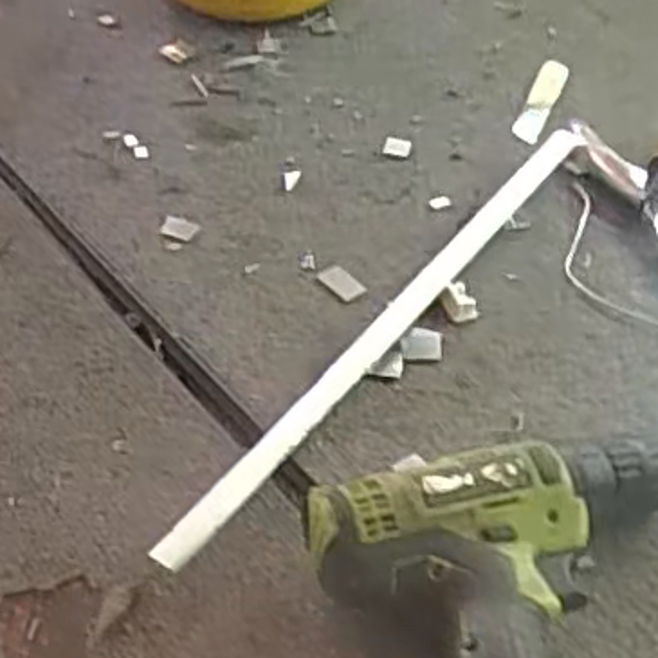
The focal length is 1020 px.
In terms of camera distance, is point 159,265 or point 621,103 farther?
point 621,103

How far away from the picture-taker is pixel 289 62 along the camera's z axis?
75.6cm

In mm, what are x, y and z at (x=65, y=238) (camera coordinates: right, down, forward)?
(-157, -52, 620)

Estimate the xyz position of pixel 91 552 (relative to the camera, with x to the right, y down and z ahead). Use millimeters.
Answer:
(-112, 105, 468)

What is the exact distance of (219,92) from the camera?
72.7 centimetres

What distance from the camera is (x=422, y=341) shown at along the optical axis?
0.568m

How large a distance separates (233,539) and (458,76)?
43.3cm

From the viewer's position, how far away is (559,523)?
1.446 feet

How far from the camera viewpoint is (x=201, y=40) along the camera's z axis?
77.4 centimetres

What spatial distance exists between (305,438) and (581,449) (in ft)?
0.444

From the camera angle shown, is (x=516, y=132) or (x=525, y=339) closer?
(x=525, y=339)

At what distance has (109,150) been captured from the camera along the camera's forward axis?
67.8 centimetres

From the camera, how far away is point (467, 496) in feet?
1.435

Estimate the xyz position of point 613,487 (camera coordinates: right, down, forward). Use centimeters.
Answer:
(13.1, 7.3, 47.0)

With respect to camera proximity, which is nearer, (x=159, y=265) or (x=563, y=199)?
(x=159, y=265)

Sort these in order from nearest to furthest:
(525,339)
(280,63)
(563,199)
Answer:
1. (525,339)
2. (563,199)
3. (280,63)

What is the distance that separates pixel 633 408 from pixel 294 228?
226mm

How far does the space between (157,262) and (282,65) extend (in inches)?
8.44

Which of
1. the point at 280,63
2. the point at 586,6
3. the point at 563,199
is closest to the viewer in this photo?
the point at 563,199

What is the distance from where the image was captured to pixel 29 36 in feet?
2.527

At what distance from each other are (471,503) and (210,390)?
169mm

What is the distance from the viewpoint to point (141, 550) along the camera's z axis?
467 mm

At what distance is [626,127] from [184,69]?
0.322 metres
